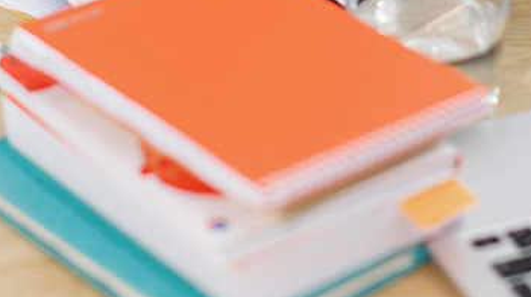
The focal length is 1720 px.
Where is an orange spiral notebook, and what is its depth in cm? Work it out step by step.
Pixel: (251, 78)
Edge pixels: (14, 32), (483, 114)
Apparent size = √((483 - 14)² + (114 - 32)²) = 476 px
Real size ≈ 23.9 cm
Distance = focal length × real size / apparent size = 1720 × 23.9 / 476 = 86.4 cm
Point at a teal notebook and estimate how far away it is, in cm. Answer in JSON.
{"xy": [144, 271], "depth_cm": 83.0}
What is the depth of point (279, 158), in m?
0.807
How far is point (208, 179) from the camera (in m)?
0.802
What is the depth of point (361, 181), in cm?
82.7
